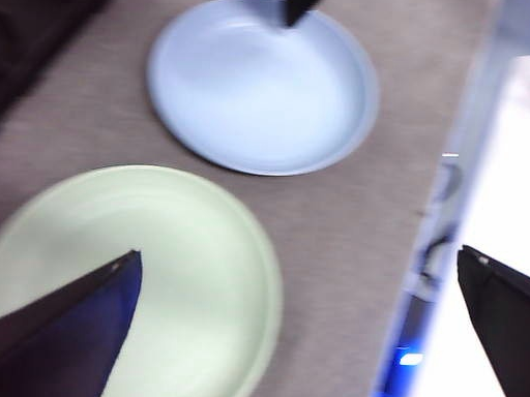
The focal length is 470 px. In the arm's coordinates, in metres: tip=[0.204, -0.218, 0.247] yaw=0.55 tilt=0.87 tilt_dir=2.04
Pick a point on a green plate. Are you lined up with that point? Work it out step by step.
Green plate: pixel (202, 338)
Going straight down, the gripper lands at: (273, 368)
Offset right in the image ≈ -0.052 m
Offset up in the image ≈ 0.019 m
Image right, in the arm's axes = (cos(yaw), sin(yaw)) = (cos(0.55), sin(0.55)) = (0.853, 0.523)
Image up, in the arm's axes = (-sin(yaw), cos(yaw)) = (-0.523, 0.853)
Move = offset right · image right + offset up · image up = -0.052 · (0.853, 0.523) + 0.019 · (-0.523, 0.853) = (-0.054, -0.011) m
New position = tip + move = (0.204, -0.218) + (-0.054, -0.011) = (0.150, -0.229) m
Distance to move = √((-0.054)² + (-0.011)²) = 0.055 m
Lined up (within 0.02 m)? 0.055 ≥ 0.02, so no
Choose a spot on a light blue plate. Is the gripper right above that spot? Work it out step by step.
Light blue plate: pixel (268, 98)
Going straight down, the gripper lands at: (273, 368)
Offset right in the image ≈ -0.010 m
Offset up in the image ≈ 0.235 m
Image right, in the arm's axes = (cos(yaw), sin(yaw)) = (cos(0.55), sin(0.55)) = (0.853, 0.523)
Image up, in the arm's axes = (-sin(yaw), cos(yaw)) = (-0.523, 0.853)
Move = offset right · image right + offset up · image up = -0.010 · (0.853, 0.523) + 0.235 · (-0.523, 0.853) = (-0.131, 0.195) m
New position = tip + move = (0.204, -0.218) + (-0.131, 0.195) = (0.073, -0.023) m
Distance to move = √((-0.131)² + 0.195²) = 0.235 m
Lined up (within 0.02 m)? 0.235 ≥ 0.02, so no
